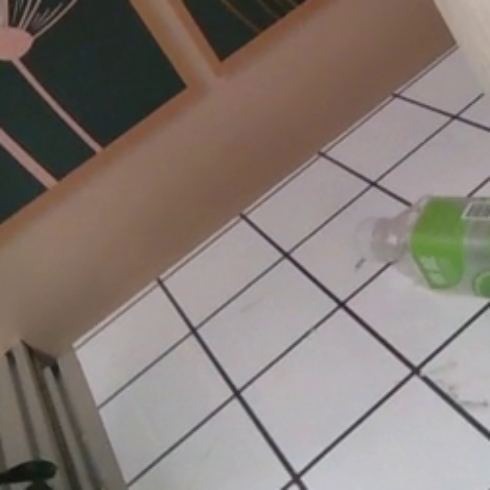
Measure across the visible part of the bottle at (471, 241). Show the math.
Real size ≈ 6.1 cm
Endpoints: (471, 200), (471, 293)
Size in pixels = 293 − 200 = 93 px
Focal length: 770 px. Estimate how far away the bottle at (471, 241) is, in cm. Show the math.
Depth = focal length × real size ÷ size in pixels = 770 × 6.1 ÷ 93 = 50.5 cm
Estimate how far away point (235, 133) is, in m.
0.815
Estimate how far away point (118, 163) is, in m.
0.766
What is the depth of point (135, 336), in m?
0.677
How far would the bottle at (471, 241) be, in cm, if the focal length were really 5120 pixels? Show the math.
Depth = focal length × real size ÷ size in pixels = 5120 × 6.1 ÷ 93 = 335.8 cm
